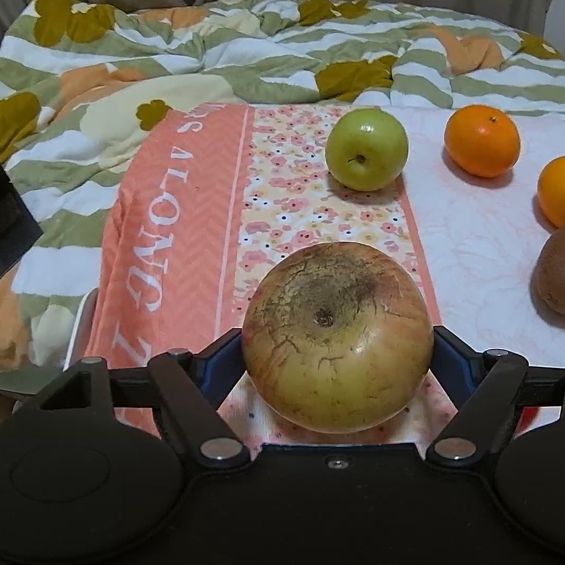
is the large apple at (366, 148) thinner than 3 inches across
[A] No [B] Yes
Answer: [B] Yes
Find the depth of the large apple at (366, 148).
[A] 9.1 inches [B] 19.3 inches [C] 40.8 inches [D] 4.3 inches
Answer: [A] 9.1 inches
